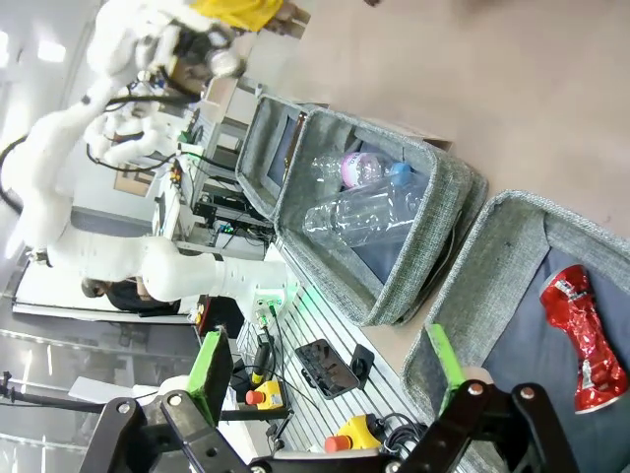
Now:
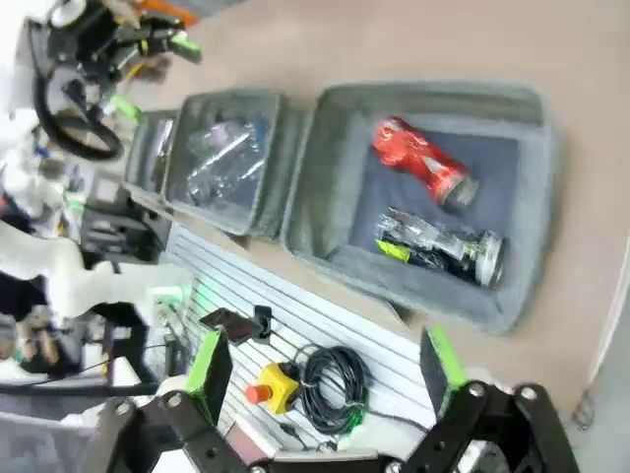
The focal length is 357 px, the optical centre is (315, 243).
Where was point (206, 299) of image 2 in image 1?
[308, 311]
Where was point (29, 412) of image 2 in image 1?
[113, 338]
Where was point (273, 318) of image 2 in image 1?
[373, 366]
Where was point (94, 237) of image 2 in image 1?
[210, 186]
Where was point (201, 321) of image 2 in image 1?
[297, 352]
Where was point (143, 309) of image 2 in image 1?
[242, 305]
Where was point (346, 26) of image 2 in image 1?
[531, 63]
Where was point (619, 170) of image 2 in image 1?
out of view
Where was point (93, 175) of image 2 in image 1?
[212, 129]
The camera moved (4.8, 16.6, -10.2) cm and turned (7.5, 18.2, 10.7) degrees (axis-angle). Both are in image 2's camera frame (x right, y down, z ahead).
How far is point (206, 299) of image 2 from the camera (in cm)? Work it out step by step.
In image 1: (308, 311)
Lens distortion: small
Corrected for the turn = (308, 311) rotated by (-7.5, -18.2, -10.7) degrees = (207, 378)
Disparity in y = 378 - 299 = 79 px
Pixels from centre = 378 - 243 = 135 px
Depth = (focal length * move down - pixels from centre * move ahead) / disparity = (357 * 16.6 - 135 * (-10.2)) / 79 = (5926.2 - (-1377)) / 79 = 7303.2 / 79 = 92.4 cm
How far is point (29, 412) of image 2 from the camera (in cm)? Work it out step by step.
In image 1: (113, 338)
Lens distortion: too large to triangulate
Estimated depth ≈ 227.8 cm
